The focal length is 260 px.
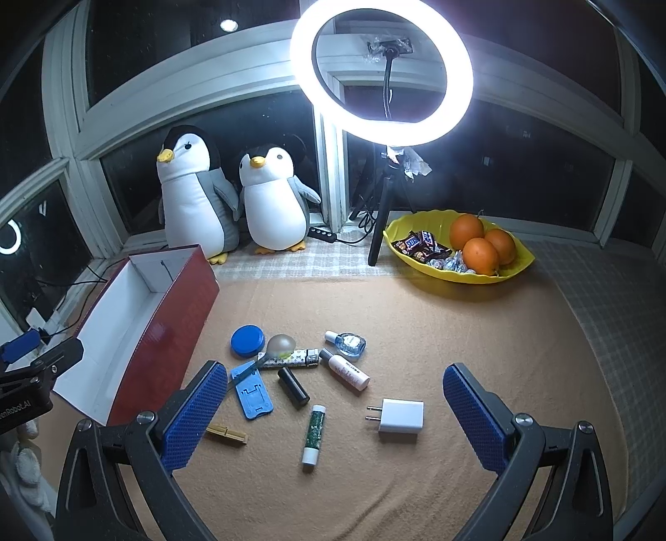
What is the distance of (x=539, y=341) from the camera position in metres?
0.31

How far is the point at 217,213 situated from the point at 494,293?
543 mm

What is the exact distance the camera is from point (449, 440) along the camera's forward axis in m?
0.23

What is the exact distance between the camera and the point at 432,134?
28.9 cm

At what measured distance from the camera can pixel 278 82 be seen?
33.9 cm

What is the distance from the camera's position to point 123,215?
579 mm

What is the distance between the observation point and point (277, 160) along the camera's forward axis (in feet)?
1.33

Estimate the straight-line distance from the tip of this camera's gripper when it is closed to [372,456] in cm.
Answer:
18.1

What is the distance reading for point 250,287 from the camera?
0.44m

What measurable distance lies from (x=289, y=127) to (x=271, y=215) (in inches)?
7.69

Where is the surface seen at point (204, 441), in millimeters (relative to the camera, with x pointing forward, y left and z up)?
(243, 159, -185)

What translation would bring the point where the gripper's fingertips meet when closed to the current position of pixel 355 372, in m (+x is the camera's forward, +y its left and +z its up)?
(0.162, -0.024, -0.062)

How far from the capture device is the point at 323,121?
39.2 centimetres

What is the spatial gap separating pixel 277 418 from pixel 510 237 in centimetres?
49.2

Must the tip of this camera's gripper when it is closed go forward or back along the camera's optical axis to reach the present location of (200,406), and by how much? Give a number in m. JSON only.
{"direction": "back", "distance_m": 0.047}

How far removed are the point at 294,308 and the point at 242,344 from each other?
0.10 metres

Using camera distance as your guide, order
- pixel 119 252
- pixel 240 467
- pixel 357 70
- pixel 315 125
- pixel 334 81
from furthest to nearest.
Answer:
pixel 119 252 → pixel 315 125 → pixel 334 81 → pixel 357 70 → pixel 240 467

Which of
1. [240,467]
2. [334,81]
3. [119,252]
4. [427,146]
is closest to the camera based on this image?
[240,467]

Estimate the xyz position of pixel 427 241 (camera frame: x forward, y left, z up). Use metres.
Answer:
(0.439, -0.169, 0.086)

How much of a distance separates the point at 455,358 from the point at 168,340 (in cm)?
38.4

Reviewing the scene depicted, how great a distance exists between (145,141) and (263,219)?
1.371ft

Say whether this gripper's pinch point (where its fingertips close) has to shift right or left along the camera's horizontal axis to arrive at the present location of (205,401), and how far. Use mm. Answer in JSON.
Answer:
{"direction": "left", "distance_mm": 53}

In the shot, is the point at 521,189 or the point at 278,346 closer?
the point at 278,346

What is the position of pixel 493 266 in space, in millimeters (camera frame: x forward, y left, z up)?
(380, -273, 38)

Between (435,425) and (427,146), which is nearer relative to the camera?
(435,425)

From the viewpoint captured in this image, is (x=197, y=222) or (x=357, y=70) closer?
(x=357, y=70)

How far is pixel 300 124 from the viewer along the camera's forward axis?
0.44 m
